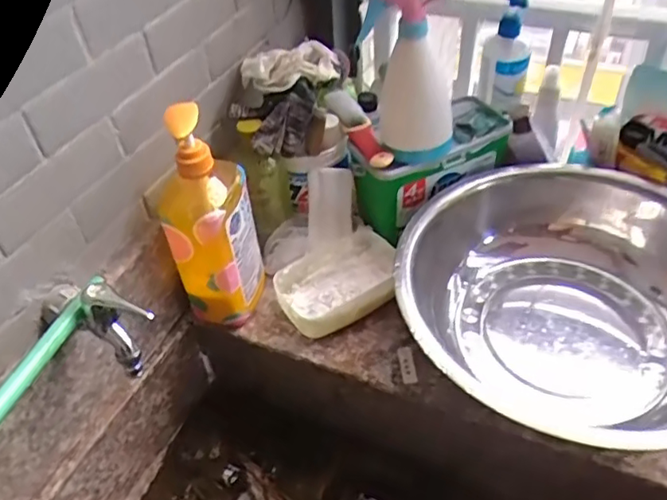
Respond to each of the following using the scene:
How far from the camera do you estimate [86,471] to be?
62.2cm

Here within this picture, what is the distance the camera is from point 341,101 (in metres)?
0.746

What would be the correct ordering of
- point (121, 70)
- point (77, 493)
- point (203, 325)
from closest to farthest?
point (121, 70) < point (77, 493) < point (203, 325)

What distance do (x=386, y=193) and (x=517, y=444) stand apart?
307 mm

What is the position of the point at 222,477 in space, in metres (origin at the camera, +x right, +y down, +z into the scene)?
(-0.132, 0.271, 0.710)

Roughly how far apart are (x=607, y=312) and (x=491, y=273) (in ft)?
0.495

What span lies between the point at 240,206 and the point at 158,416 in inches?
11.61

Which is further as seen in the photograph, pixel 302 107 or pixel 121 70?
pixel 302 107

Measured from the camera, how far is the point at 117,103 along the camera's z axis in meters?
0.553

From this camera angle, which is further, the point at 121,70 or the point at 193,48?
the point at 193,48

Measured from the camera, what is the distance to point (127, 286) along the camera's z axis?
1.987 ft

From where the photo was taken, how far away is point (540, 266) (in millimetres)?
723

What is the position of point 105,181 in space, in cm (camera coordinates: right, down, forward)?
(-21.5, -6.4, 56.2)

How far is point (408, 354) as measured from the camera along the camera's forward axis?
64.3 centimetres

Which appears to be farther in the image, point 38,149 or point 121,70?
point 121,70

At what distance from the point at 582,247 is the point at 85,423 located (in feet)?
1.921

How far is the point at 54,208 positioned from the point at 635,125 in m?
0.673

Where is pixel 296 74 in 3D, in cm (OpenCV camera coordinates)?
(-4.1, -19.5, 66.0)

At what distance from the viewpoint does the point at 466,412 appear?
0.598m

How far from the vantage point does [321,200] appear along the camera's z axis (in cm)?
73.7

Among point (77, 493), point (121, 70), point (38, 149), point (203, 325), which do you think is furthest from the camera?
point (203, 325)

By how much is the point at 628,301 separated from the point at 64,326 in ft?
1.951

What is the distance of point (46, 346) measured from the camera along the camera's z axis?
0.476 meters
